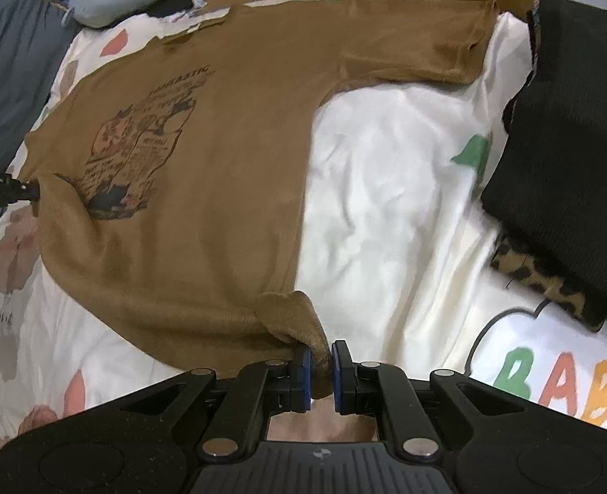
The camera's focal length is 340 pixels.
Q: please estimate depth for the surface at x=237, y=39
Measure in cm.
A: The depth is 43.2 cm.
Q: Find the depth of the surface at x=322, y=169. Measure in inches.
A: It's about 11.3 in away.
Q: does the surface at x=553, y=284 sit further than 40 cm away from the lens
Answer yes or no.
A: No
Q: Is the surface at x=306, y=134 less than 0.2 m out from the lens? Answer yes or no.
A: No
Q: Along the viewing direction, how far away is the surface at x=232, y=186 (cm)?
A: 30.1 cm.
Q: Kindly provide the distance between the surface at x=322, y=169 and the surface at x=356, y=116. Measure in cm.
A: Just about 6.8 cm.
